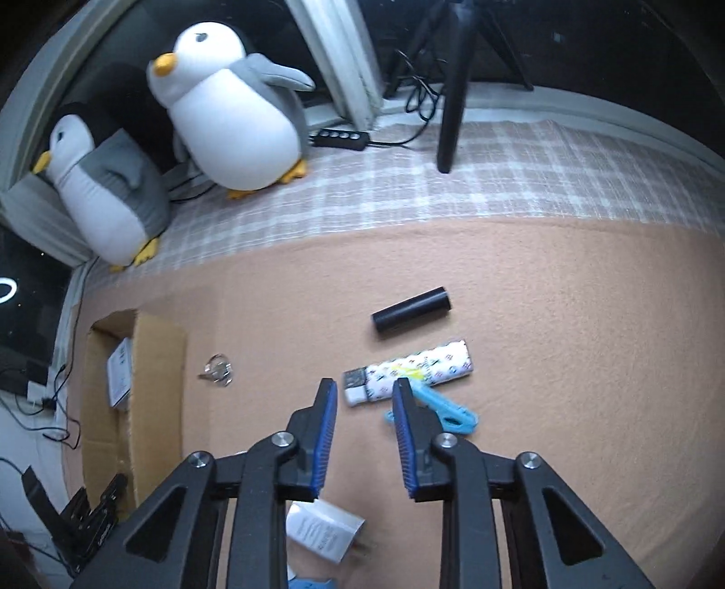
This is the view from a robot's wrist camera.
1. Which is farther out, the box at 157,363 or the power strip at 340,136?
The power strip, I'd say.
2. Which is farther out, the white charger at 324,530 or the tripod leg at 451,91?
The tripod leg, I'd say.
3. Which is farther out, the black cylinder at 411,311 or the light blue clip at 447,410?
The black cylinder, I'd say.
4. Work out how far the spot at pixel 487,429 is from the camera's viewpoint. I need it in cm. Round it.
I'd say 16 cm.
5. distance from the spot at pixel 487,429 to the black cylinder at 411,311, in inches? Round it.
Close to 4 in.
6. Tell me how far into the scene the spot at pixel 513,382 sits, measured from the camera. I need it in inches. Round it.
The depth is 6 in.
